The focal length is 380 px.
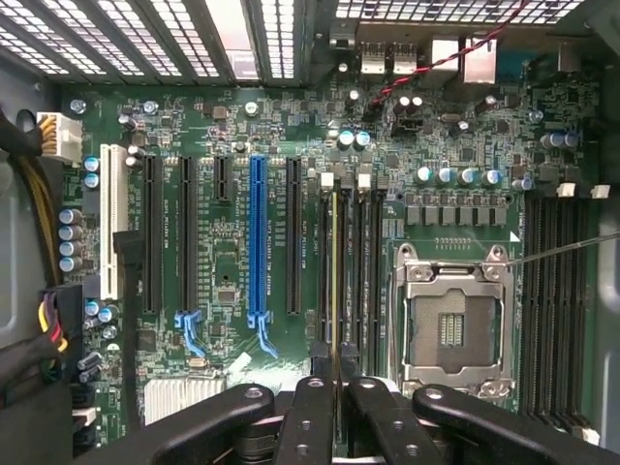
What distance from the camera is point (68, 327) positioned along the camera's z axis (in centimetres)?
20.7

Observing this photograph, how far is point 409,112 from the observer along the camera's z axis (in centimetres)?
22.5

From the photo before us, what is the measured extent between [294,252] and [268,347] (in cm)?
5.5

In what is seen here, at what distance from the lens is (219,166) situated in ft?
0.709

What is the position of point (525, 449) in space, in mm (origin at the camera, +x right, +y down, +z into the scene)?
(45, 44, 79)

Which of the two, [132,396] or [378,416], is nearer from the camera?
[378,416]

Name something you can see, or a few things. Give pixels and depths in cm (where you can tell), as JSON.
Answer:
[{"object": "metal CPU socket", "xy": [452, 325], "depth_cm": 22.9}, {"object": "thin green ram stick", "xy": [334, 270]}, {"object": "round grey pivot screw", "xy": [254, 393], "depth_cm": 10.0}]

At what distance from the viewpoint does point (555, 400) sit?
9.03 inches

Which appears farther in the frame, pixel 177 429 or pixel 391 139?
pixel 391 139

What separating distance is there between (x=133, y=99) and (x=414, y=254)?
0.621 feet

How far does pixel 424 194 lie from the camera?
228 millimetres

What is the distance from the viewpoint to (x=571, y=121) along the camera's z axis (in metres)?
0.231

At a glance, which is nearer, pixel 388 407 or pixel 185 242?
pixel 388 407

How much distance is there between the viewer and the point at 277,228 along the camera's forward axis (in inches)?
8.90

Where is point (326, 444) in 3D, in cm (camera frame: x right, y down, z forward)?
(0.4, 4.2, 7.7)

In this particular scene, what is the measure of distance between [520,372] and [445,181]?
4.99 inches

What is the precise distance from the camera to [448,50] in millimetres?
199

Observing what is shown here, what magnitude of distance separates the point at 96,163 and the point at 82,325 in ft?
0.309
